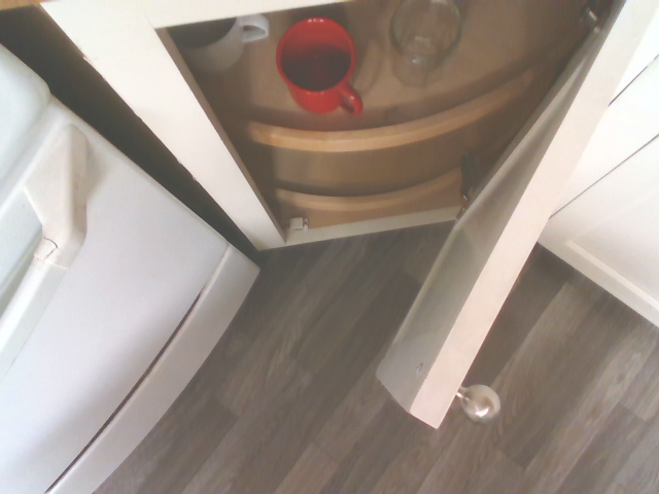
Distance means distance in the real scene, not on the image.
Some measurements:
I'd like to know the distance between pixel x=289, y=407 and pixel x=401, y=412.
0.197 meters
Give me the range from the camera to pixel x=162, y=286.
0.729 meters
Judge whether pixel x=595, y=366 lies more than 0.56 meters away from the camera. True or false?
true
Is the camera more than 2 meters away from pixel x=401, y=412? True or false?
false
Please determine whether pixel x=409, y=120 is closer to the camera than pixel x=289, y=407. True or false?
true
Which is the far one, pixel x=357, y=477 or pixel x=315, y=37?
pixel x=357, y=477
